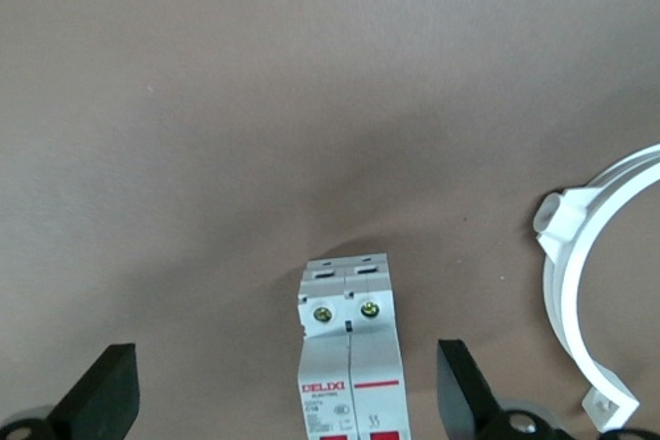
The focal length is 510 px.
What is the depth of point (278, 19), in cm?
21.2
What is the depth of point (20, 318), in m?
0.255
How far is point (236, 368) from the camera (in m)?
0.252
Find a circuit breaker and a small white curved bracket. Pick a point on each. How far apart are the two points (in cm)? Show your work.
Circuit breaker: at (349, 368), depth ≈ 17.4 cm
Small white curved bracket: at (564, 278), depth ≈ 20.4 cm
Gap in the image plane ≈ 9.1 cm
Depth gap = 20.4 - 17.4 = 3.0 cm
Straight-line distance = √(gap in the image plane² + depth gap²) = √(9.1² + 3.0²) = 9.6 cm
